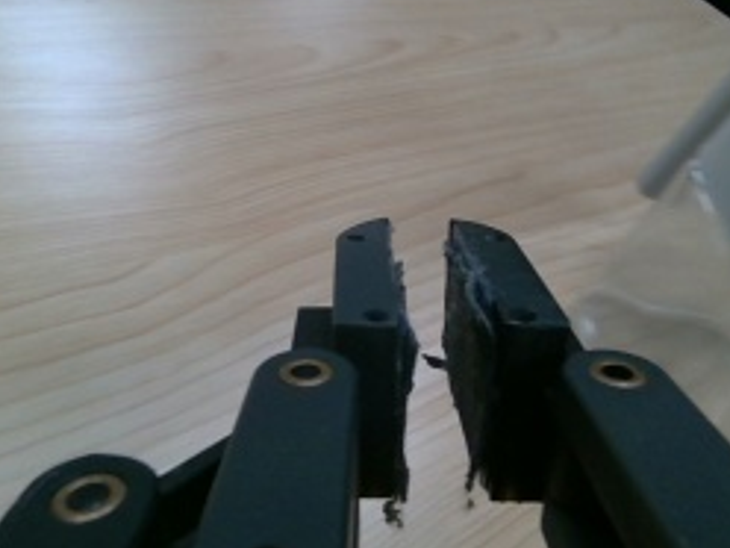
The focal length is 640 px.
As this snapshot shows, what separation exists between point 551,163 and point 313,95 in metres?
0.11

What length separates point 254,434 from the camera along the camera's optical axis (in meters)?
0.06

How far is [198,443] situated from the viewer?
14.9 cm

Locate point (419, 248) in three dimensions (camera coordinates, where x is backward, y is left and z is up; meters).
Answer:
(-0.215, -0.018, 0.008)

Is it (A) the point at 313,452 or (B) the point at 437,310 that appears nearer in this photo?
(A) the point at 313,452

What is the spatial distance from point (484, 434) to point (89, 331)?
0.371 ft

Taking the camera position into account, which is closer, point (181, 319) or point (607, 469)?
point (607, 469)

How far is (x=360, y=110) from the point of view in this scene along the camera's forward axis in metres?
0.26

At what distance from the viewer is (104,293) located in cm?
16.8

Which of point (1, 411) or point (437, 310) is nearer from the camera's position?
point (1, 411)

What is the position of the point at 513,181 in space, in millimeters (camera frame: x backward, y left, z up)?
(-258, -60, 37)

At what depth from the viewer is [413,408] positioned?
0.570 ft

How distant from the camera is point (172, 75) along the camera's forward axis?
0.775ft

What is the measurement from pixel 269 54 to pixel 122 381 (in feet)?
0.53

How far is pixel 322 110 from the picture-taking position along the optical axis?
0.25 m

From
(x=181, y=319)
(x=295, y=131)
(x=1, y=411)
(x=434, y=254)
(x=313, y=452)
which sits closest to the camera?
(x=313, y=452)

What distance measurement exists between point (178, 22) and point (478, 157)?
136 millimetres

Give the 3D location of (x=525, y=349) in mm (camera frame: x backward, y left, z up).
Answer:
(-78, -19, -9)

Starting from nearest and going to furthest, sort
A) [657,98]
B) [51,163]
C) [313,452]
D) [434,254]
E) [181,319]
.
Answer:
[313,452], [181,319], [51,163], [434,254], [657,98]

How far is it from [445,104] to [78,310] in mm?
181

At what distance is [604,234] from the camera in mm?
254

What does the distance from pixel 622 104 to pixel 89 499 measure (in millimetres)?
339

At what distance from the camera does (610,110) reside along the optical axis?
0.33m
